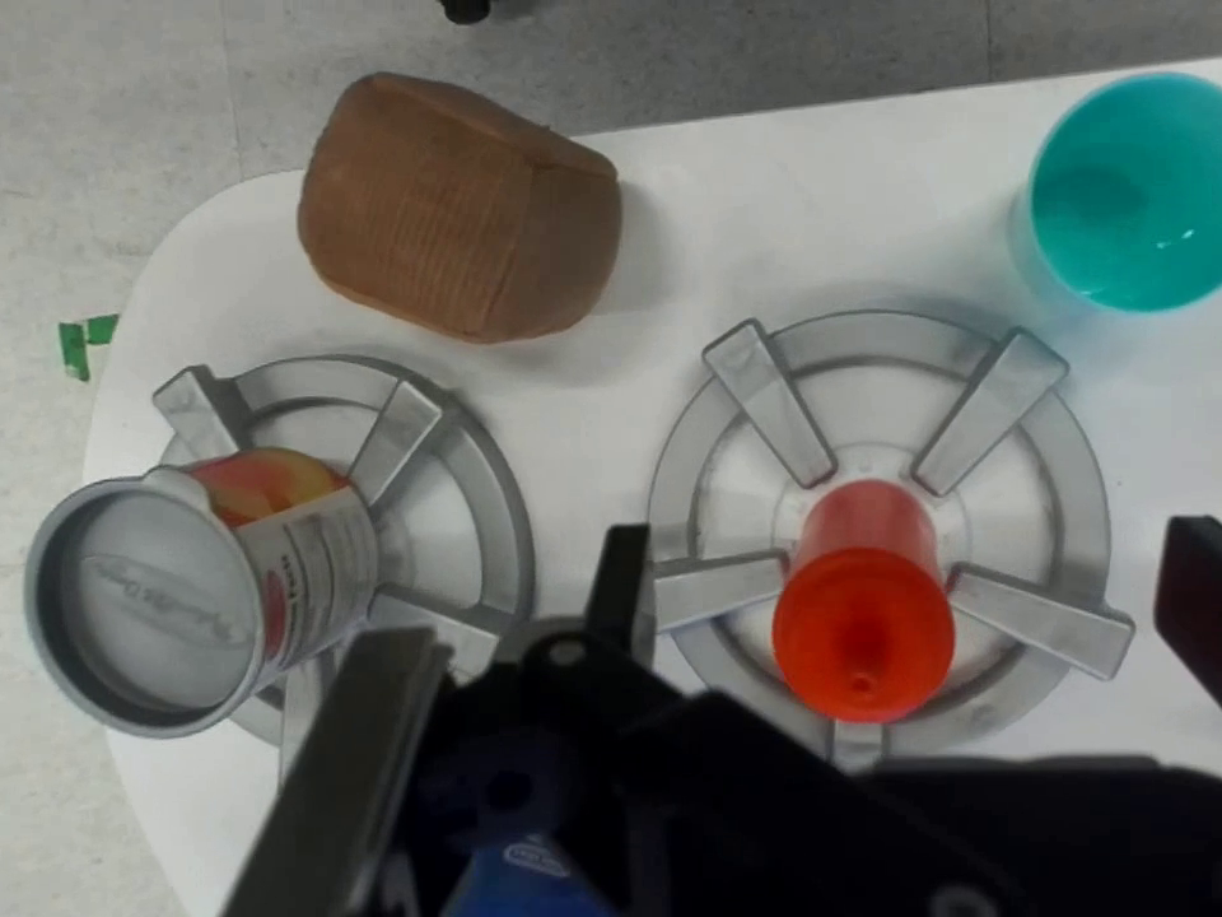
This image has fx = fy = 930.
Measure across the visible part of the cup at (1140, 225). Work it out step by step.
Physical size ≈ 5.1 cm
Opposite edges: (1128, 310), (1162, 73)
Apparent size = √((1162 - 1128)² + (310 - 73)²) = 239 px
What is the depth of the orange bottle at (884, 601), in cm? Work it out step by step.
Physical size ≈ 3.2 cm
Opposite edges: (779, 601), (947, 601)
Apparent size = 947 - 779 = 168 px
Distance from the camera = focal length · physical size / apparent size = 930 · 3.2 / 168 = 17.7 cm
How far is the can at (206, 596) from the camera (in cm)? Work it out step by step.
Physical size ≈ 6.1 cm
Opposite edges: (173, 466), (235, 708)
Apparent size = √((235 - 173)² + (708 - 466)²) = 250 px
Distance from the camera = focal length · physical size / apparent size = 930 · 6.1 / 250 = 22.7 cm
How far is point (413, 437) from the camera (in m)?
0.274
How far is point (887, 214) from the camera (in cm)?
26.8
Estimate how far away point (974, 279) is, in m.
0.266
